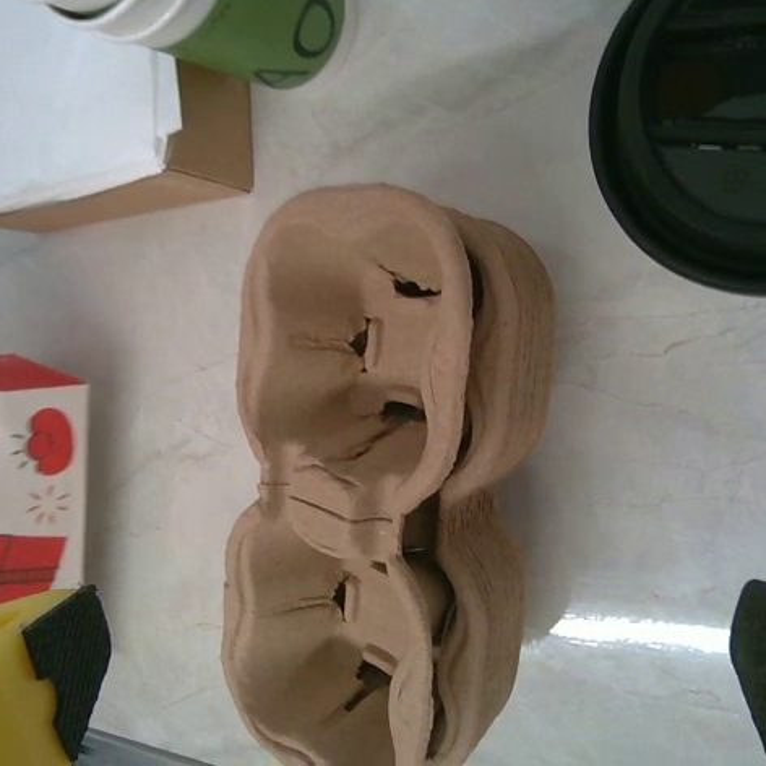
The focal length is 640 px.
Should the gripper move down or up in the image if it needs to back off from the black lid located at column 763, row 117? Down
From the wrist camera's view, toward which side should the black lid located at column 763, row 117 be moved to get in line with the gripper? Left
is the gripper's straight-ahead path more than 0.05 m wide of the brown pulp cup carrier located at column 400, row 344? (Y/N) N
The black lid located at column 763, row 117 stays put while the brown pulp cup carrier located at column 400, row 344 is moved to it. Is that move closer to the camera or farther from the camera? Closer
